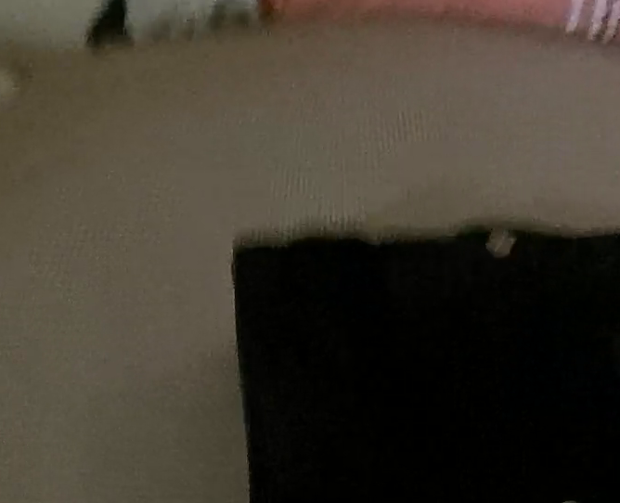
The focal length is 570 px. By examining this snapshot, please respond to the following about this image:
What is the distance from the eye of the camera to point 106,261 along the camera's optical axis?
287mm

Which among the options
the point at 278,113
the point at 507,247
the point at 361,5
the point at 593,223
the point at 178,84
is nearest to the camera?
the point at 507,247

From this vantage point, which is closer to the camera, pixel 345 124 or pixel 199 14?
pixel 345 124

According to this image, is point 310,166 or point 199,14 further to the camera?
point 199,14

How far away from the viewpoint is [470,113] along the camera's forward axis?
37.6 centimetres

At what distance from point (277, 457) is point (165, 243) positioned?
171mm

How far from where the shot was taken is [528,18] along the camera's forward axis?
0.501 metres

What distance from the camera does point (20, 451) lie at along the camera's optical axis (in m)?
0.206

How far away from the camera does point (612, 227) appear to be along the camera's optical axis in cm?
28.4

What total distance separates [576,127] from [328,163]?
7.04 inches

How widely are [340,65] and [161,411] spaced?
1.056 feet

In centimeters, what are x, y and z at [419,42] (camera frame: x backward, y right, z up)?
(-47.8, 8.9, 18.9)

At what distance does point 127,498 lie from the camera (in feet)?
0.613

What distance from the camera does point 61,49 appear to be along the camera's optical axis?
0.612 meters

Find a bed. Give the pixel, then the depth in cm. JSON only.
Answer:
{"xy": [43, 389], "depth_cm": 22.9}

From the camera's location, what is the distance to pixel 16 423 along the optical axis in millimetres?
217

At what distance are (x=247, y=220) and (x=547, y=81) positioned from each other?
10.96 inches

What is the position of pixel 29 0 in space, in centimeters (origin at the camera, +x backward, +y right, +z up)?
(-57.9, -33.0, 32.0)
